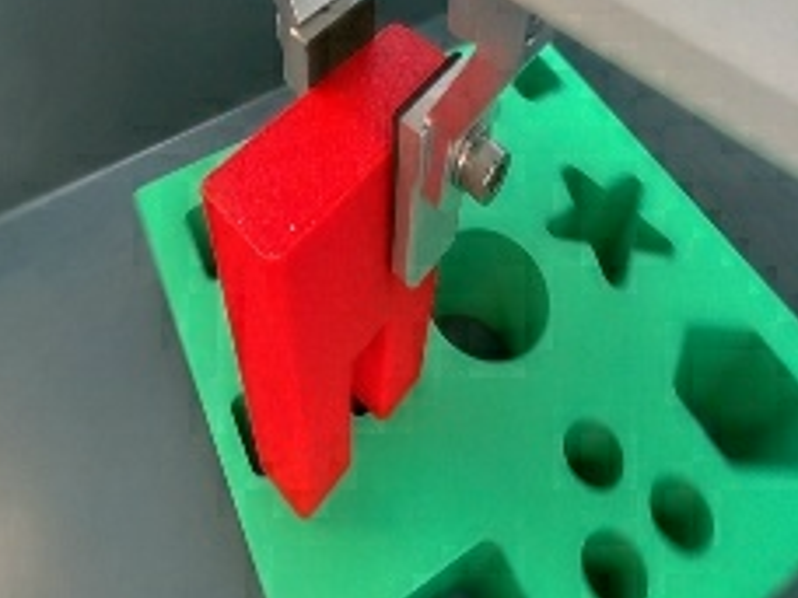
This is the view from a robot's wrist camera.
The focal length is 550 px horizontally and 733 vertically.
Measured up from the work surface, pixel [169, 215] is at 5.1 cm.
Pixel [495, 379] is 5.0 cm above the work surface.
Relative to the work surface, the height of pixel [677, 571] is 4.9 cm.
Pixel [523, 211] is 4.9 cm above the work surface.
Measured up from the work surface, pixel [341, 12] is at 15.8 cm.
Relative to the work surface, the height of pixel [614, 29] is 19.3 cm.
